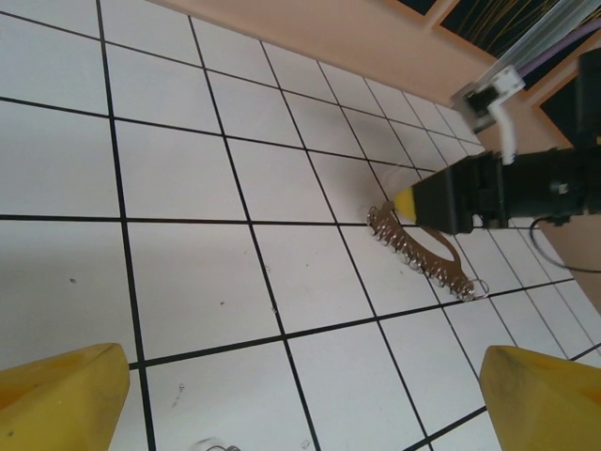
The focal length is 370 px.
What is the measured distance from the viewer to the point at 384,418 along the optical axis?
10.95 inches

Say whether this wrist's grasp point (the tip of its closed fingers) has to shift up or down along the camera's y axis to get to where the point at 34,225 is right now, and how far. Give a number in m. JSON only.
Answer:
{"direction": "up", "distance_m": 0.036}

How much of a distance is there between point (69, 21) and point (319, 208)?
0.947 feet

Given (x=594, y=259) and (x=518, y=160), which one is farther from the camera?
(x=594, y=259)

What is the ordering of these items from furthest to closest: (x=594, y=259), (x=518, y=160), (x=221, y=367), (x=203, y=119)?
(x=594, y=259) → (x=203, y=119) → (x=518, y=160) → (x=221, y=367)

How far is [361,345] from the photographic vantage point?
0.305 meters

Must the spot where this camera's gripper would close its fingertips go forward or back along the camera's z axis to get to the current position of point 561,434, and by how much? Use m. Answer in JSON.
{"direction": "back", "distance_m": 0.026}

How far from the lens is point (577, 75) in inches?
11.21

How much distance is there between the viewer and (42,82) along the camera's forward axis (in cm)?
28.5

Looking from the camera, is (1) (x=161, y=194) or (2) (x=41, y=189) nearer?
(2) (x=41, y=189)

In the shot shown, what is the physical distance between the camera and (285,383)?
0.831 ft

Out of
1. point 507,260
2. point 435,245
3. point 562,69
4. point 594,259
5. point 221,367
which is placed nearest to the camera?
point 221,367

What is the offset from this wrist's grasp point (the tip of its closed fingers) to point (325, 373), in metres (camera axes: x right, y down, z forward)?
(0.018, 0.073, 0.180)

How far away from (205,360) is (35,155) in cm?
17.9

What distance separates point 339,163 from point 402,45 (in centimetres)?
34.7

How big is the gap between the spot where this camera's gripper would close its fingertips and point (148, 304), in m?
0.171

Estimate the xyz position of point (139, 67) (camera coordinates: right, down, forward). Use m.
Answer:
(-0.152, -0.153, 0.351)

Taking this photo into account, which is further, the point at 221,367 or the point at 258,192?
the point at 258,192

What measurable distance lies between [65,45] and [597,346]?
2.439ft

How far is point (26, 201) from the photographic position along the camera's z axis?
230 millimetres

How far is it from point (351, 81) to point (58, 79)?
419 mm

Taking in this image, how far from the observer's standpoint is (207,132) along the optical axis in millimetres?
350

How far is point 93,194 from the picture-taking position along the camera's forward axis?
25.6 centimetres

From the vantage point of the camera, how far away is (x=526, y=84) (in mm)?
751

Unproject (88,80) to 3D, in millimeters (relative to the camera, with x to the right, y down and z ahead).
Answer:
(-177, -124, 310)

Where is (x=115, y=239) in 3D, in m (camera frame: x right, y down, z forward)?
(-0.123, 0.008, 0.247)

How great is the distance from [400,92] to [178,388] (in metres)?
0.625
